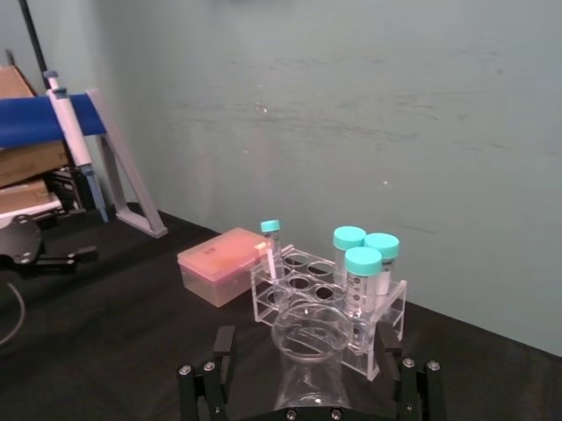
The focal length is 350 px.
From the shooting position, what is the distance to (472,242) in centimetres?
63.3

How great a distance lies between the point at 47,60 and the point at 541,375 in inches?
82.09

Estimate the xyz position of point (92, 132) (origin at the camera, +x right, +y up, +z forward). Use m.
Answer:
(-0.321, 0.136, 0.587)

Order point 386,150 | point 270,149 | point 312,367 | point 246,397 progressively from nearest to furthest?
1. point 312,367
2. point 246,397
3. point 386,150
4. point 270,149

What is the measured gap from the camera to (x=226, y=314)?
0.442m

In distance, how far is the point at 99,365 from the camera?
1.253 feet

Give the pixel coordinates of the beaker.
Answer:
[307,373]

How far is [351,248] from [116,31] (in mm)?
1240

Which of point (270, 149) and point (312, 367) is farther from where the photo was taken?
point (270, 149)

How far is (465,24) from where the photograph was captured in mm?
531

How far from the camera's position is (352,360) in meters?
0.355

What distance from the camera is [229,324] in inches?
16.71

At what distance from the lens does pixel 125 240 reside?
653 mm

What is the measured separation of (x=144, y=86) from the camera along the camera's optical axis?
3.851 feet

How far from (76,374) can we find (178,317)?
12.3 cm

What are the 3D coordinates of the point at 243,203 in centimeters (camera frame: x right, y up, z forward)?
(-10.9, 2.4, 102.8)

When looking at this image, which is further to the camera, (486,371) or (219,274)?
(219,274)

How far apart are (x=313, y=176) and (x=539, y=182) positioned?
0.437 meters
